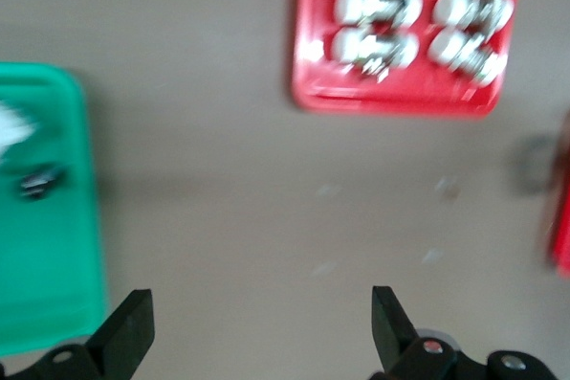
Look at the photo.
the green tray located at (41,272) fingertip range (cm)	41.6
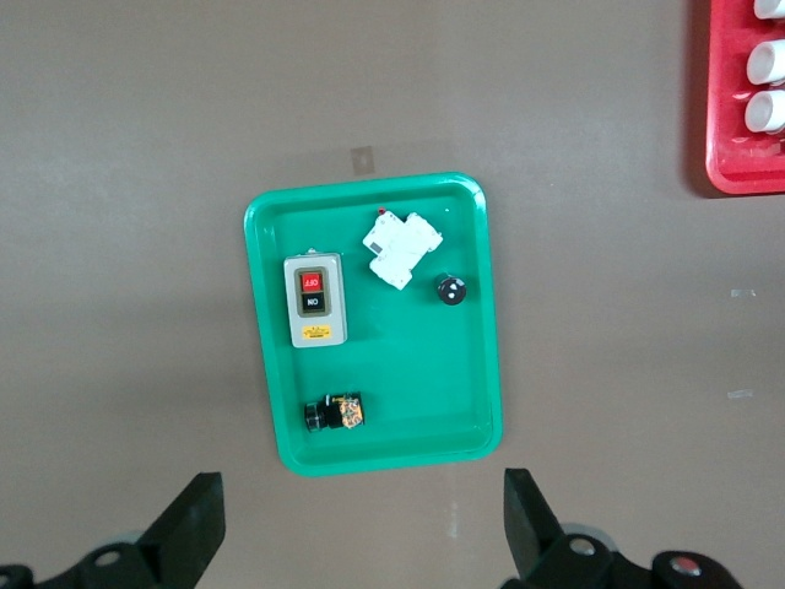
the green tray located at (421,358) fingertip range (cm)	40.6
